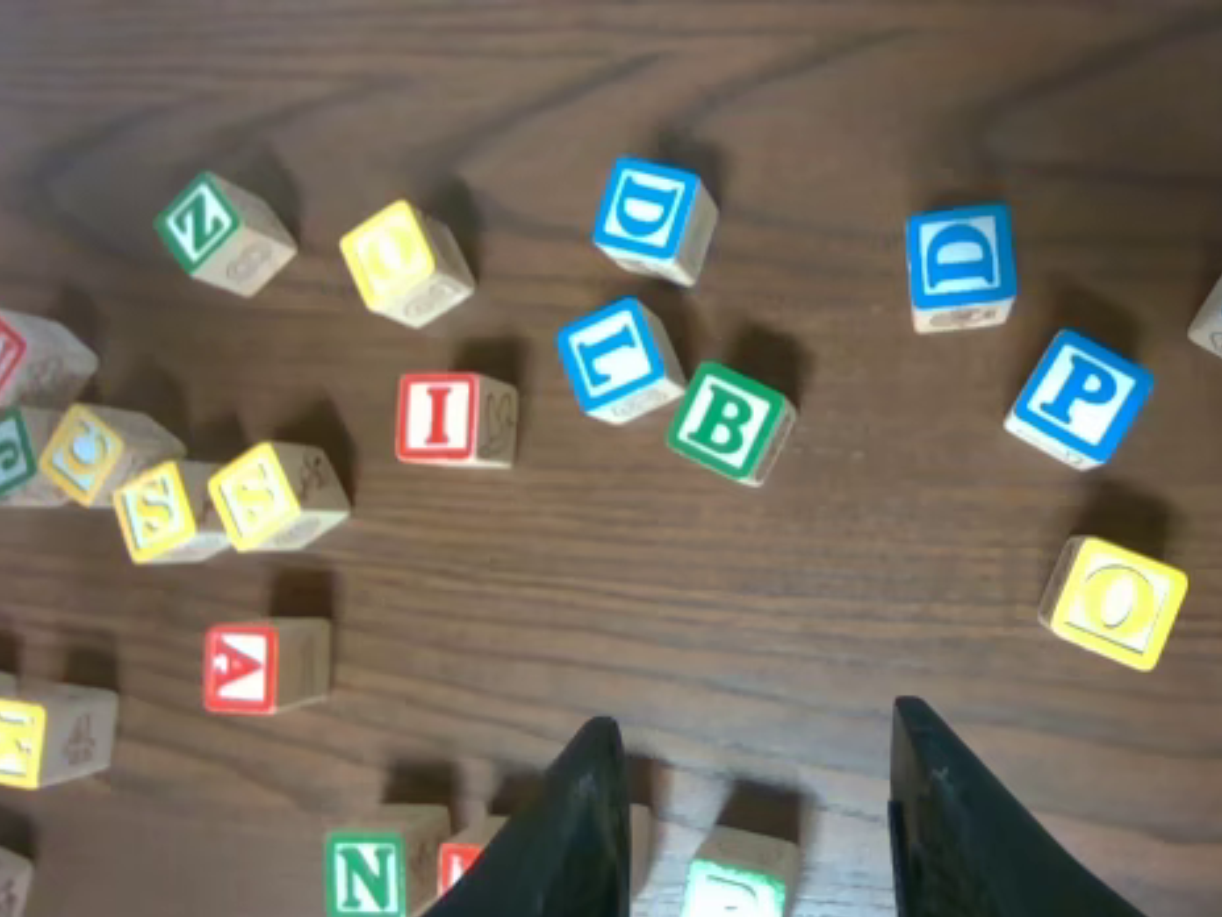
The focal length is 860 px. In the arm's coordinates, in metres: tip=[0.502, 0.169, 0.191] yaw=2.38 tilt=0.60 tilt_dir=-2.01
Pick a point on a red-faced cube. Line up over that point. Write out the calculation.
Red-faced cube: at (459, 407)
Where the gripper would land: (859, 654)
Gap right in the image: about -0.130 m
Gap up in the image: about 0.082 m
Image right, in the arm's axes = (cos(yaw), sin(yaw)) = (cos(2.38), sin(2.38)) = (-0.724, 0.690)
Image up, in the arm's axes = (-sin(yaw), cos(yaw)) = (-0.690, -0.724)
Move = gap right * image right + gap up * image up = -0.130 * (-0.724, 0.690) + 0.082 * (-0.690, -0.724) = (0.038, -0.149) m
Target = tip + move = (0.502, 0.169) + (0.038, -0.149) = (0.540, 0.020) m
Length of the move = sqrt(0.038^2 + (-0.149)^2) = 0.154 m
Lined up before the move (within 0.02 m)? 0.154 >= 0.02, so no
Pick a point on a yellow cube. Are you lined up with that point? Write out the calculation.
Yellow cube: at (1115, 594)
Where the gripper would land: (859, 654)
Gap right in the image: about 0.075 m
Gap up in the image: about 0.020 m
Image right, in the arm's axes = (cos(yaw), sin(yaw)) = (cos(2.38), sin(2.38)) = (-0.724, 0.690)
Image up, in the arm's axes = (-sin(yaw), cos(yaw)) = (-0.690, -0.724)
Move = gap right * image right + gap up * image up = 0.075 * (-0.724, 0.690) + 0.020 * (-0.690, -0.724) = (-0.068, 0.037) m
Target = tip + move = (0.502, 0.169) + (-0.068, 0.037) = (0.434, 0.206) m
Length of the move = sqrt((-0.068)^2 + 0.037^2) = 0.077 m
Lined up (within 0.02 m)? 0.077 >= 0.02, so no
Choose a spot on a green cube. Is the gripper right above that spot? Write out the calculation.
Green cube: at (733, 422)
Where the gripper would land: (859, 654)
Gap right in the image: about -0.036 m
Gap up in the image: about 0.072 m
Image right, in the arm's axes = (cos(yaw), sin(yaw)) = (cos(2.38), sin(2.38)) = (-0.724, 0.690)
Image up, in the arm's axes = (-sin(yaw), cos(yaw)) = (-0.690, -0.724)
Move = gap right * image right + gap up * image up = -0.036 * (-0.724, 0.690) + 0.072 * (-0.690, -0.724) = (-0.024, -0.077) m
Target = tip + move = (0.502, 0.169) + (-0.024, -0.077) = (0.478, 0.092) m
Length of the move = sqrt((-0.024)^2 + (-0.077)^2) = 0.081 m
Lined up (within 0.02 m)? 0.081 >= 0.02, so no
